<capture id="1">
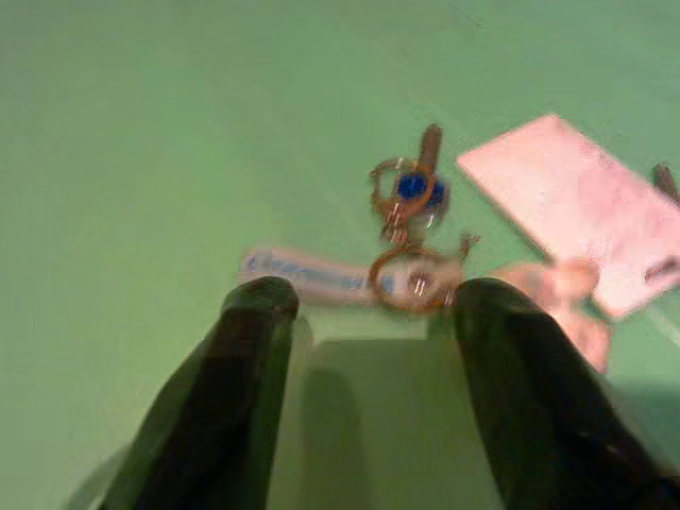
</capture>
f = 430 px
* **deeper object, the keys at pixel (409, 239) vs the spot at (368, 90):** The spot at (368, 90)
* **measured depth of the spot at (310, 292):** 14.0 cm
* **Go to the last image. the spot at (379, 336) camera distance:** 13.4 cm
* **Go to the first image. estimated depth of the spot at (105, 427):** 12.7 cm
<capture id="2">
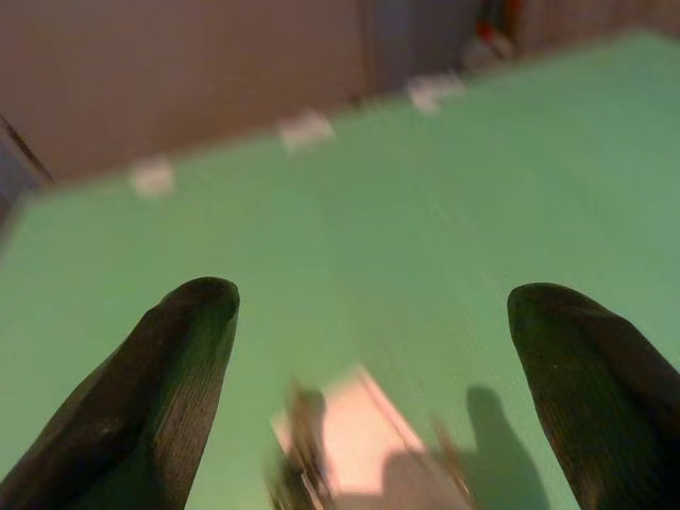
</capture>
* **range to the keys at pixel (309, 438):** 19.8 cm
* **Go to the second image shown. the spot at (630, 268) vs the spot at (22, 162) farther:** The spot at (22, 162)
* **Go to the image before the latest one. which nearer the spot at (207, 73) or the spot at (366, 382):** The spot at (366, 382)
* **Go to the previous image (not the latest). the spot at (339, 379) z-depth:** 12.8 cm
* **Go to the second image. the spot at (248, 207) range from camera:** 34.4 cm
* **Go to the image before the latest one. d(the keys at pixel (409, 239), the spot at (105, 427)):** 11.1 cm
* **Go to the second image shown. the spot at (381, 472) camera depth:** 18.1 cm
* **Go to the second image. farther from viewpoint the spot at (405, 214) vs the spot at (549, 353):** The spot at (405, 214)
